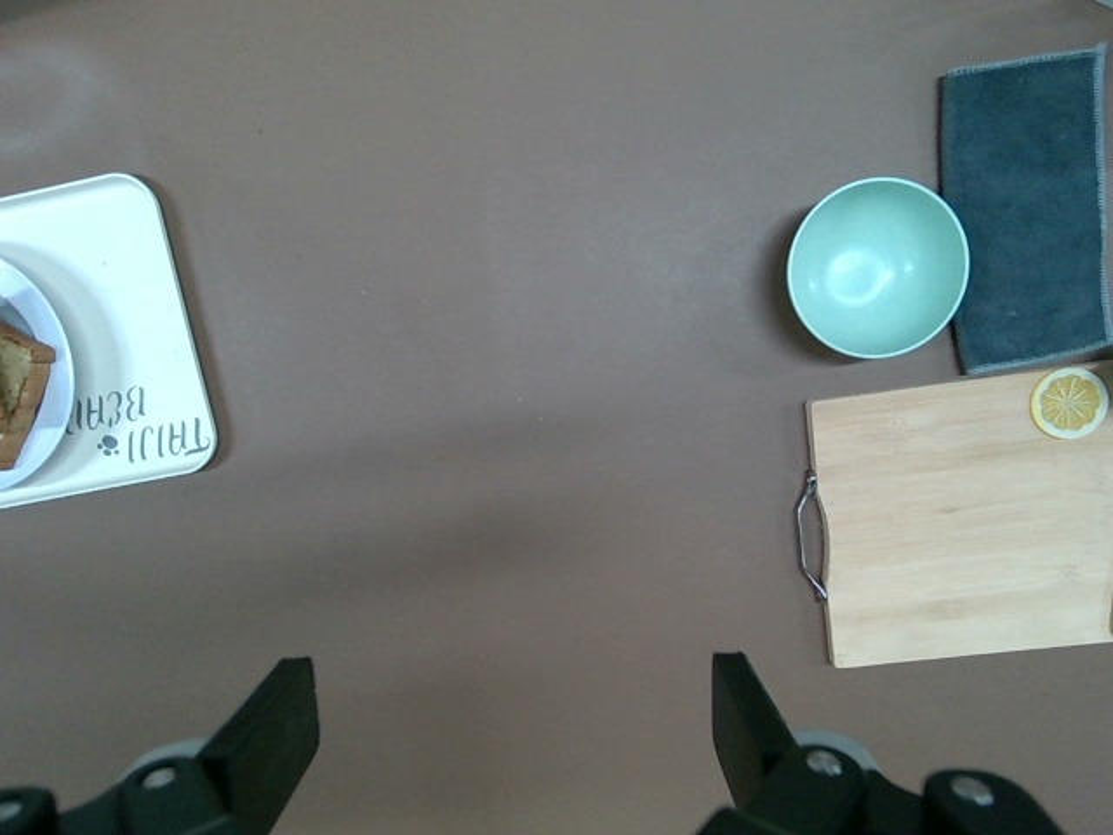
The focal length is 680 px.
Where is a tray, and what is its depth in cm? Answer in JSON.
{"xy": [87, 239], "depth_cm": 58.6}
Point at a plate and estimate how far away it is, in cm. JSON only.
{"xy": [25, 308], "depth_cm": 59.4}
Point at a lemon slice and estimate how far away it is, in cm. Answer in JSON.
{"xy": [1068, 399], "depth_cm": 54.2}
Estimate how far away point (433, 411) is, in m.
0.588
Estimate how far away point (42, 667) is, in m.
0.638
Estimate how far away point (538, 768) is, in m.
0.623
